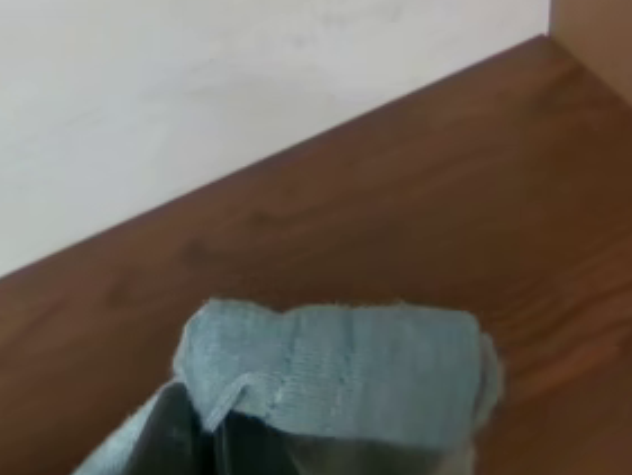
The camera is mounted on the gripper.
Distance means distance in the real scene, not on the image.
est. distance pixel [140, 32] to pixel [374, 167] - 28.1 centimetres.
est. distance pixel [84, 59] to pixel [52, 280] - 25.7 centimetres.
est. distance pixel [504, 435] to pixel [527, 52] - 42.9 centimetres.
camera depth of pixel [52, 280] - 75.5 centimetres.
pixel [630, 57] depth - 72.7 centimetres.
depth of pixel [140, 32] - 62.5 centimetres.
